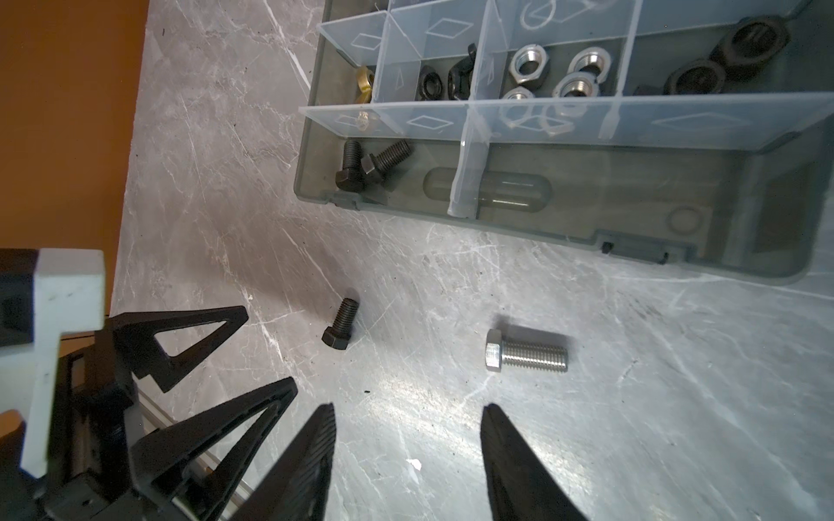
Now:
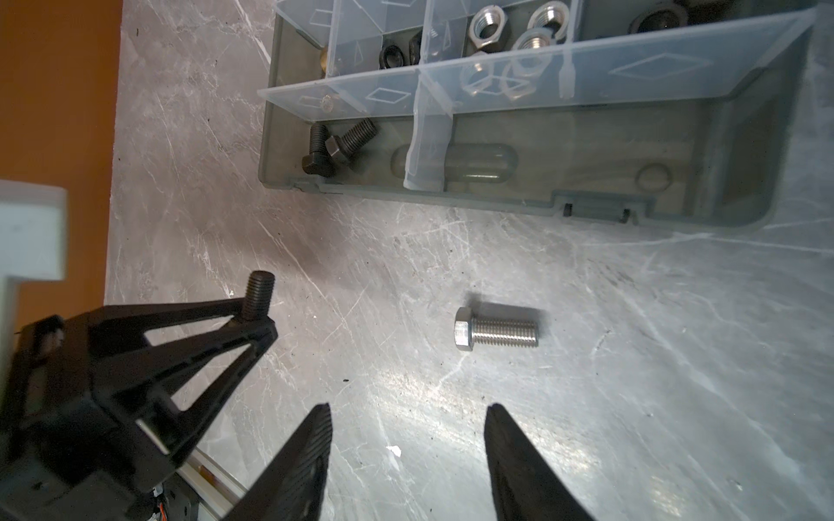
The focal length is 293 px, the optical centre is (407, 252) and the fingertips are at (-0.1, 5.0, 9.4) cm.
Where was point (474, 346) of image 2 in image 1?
[503, 368]
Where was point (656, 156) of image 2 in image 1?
[687, 199]
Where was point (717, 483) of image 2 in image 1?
[737, 512]
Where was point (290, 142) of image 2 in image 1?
[321, 155]
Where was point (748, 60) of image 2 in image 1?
[784, 124]
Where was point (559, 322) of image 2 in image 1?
[587, 349]
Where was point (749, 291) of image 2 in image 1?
[774, 333]
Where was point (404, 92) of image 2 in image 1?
[447, 121]
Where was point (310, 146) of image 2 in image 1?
[344, 161]
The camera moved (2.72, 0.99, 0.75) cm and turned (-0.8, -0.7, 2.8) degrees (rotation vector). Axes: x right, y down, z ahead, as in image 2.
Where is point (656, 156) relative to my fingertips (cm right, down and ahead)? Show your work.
Match in image 1: (687, 199)
Lens distortion: small
Corrected for the turn = (687, 199) rotated by (0.8, 0.7, -2.8) degrees = (692, 180)
Parallax in x = 692 - 656 = 36 px
Pixels from centre = 692 - 407 = 285 px
Depth = (focal length × move right - pixels from centre × move ahead) / parallax = (293 × 2.72 - 285 × 0.75) / 36 = (796.96 - 213.75) / 36 = 583.21 / 36 = 16.2 cm
Right of the camera ≈ 13.8 cm
Down from the camera ≈ -5.0 cm
Offset = (right, down, depth) - fingertips = (13.8, -5.0, 16.2) - (-0.1, 5.0, 9.4) = (13.9, -10.0, 6.8) cm
Would closing now pinch that exact spot? no
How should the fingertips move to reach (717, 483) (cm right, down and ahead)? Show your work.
Match in image 1: (737, 512)
Lens distortion: small
Corrected for the turn = (737, 512) rotated by (0.8, 0.7, -2.8) degrees = (754, 492)
Parallax in x = 754 - 717 = 37 px
Pixels from centre = 754 - 407 = 347 px
Depth = (focal length × move right - pixels from centre × move ahead) / parallax = (293 × 2.72 - 347 × 0.75) / 37 = (796.96 - 260.25) / 37 = 536.71 / 37 = 14.5 cm
Right of the camera ≈ 15.4 cm
Down from the camera ≈ 10.7 cm
Offset = (right, down, depth) - fingertips = (15.4, 10.7, 14.5) - (-0.1, 5.0, 9.4) = (15.5, 5.7, 5.1) cm
Would closing now pinch that exact spot? no
